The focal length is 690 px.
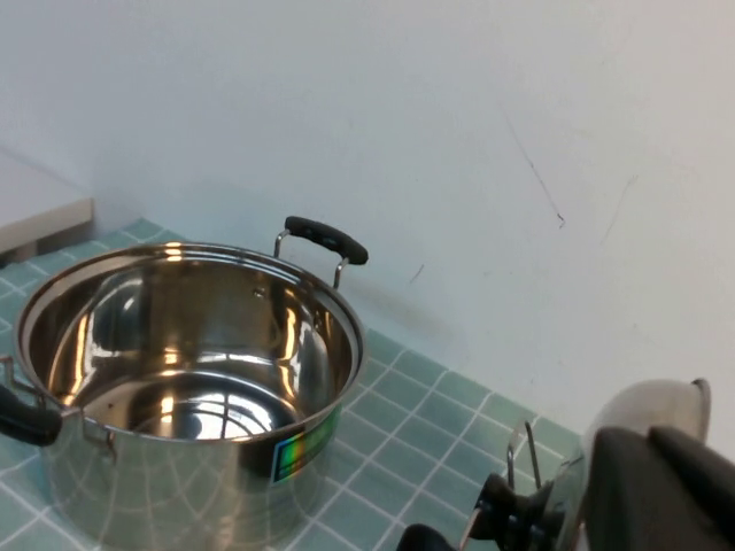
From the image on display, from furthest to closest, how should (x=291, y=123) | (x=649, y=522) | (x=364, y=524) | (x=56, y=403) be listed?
(x=291, y=123)
(x=364, y=524)
(x=56, y=403)
(x=649, y=522)

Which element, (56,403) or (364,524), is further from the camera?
(364,524)

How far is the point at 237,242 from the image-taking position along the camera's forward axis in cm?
82.4

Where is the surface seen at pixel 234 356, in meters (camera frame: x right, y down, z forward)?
(-0.117, 0.059, 0.617)

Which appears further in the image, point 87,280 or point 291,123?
point 291,123

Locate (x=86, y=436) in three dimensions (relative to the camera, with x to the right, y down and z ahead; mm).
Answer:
(-160, 84, 403)

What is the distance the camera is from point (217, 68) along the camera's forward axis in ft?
2.383

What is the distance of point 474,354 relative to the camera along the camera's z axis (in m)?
0.705

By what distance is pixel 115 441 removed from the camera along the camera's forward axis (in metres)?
0.394

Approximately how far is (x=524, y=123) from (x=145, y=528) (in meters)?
0.415

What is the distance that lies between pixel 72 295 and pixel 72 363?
0.180 ft

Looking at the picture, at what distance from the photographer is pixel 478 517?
0.380 meters

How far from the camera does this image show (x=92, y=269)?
1.754ft

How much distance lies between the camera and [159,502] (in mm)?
426

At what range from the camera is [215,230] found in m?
0.835

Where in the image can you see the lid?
(649, 404)

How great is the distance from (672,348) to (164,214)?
0.594 metres

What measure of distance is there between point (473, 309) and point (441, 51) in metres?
0.244

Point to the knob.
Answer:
[505, 510]
